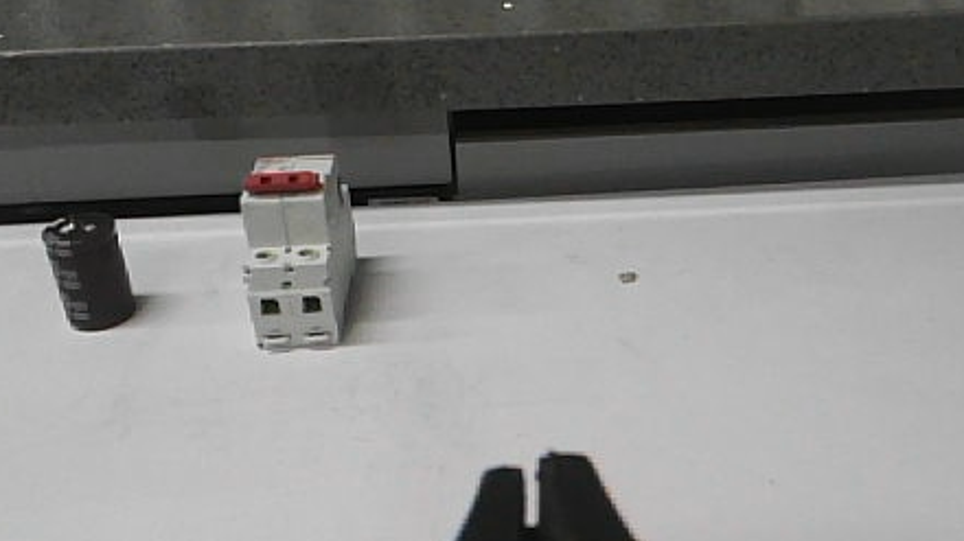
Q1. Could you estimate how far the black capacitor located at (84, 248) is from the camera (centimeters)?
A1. Somewhere near 46.6 cm.

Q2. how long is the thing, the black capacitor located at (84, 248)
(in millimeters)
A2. That's around 51 mm.

